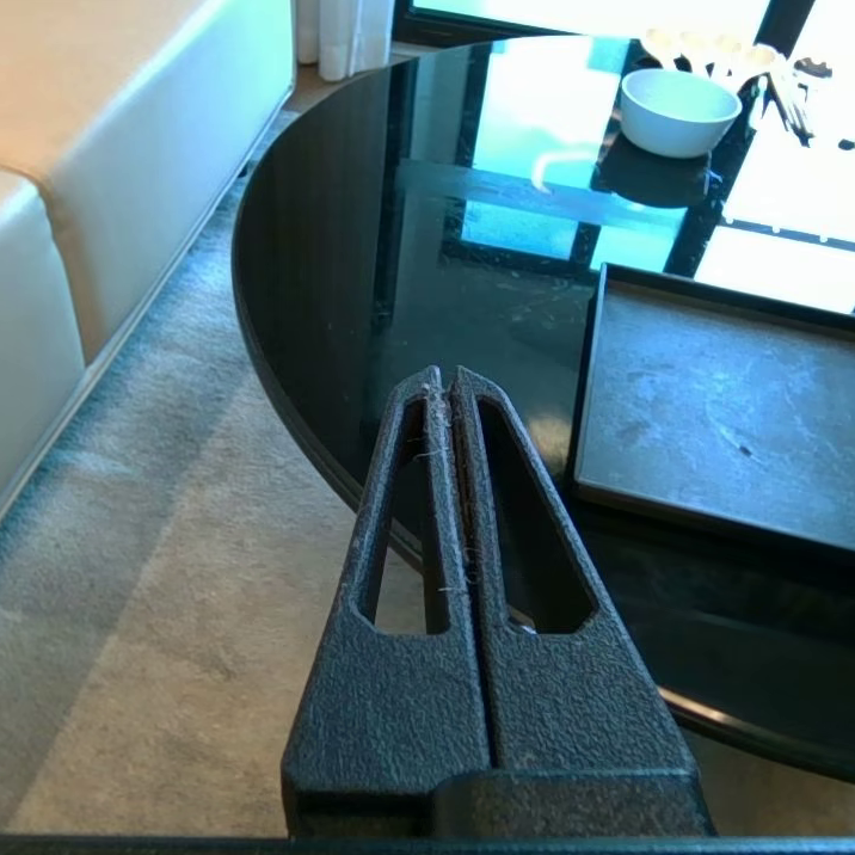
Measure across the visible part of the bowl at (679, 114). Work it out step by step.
Real size: about 12.5 cm
Endpoints: (622, 114), (738, 114)
Size in the image = 738 - 622 = 116 px
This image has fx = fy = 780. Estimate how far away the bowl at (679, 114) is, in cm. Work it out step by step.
Distance = focal length * real size / size in the image = 780 * 12.5 / 116 = 84.1 cm
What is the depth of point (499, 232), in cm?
69.0
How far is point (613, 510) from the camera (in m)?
0.480
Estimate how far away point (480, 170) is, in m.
0.764
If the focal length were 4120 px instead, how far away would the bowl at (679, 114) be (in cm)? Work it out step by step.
Distance = focal length * real size / size in the image = 4120 * 12.5 / 116 = 444.0 cm
